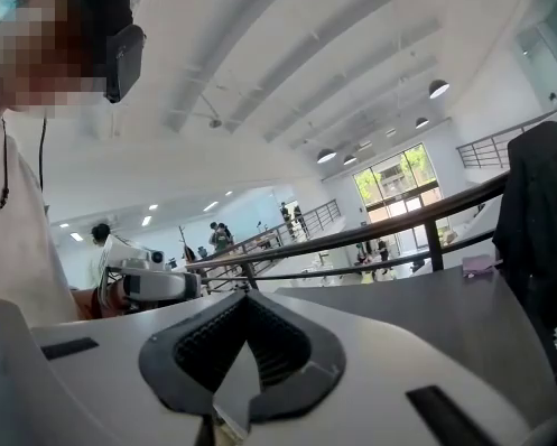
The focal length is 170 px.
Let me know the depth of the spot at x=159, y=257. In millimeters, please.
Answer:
Around 229 mm.
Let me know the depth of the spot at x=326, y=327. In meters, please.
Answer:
Looks like 0.073 m.
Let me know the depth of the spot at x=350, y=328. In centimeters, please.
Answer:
7.0 cm, roughly.
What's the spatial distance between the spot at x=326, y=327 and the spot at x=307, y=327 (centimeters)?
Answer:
Roughly 0.9 cm in a straight line.
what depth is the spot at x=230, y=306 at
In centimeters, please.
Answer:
It's roughly 8.9 cm from the lens.
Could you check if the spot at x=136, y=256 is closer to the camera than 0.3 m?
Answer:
Yep
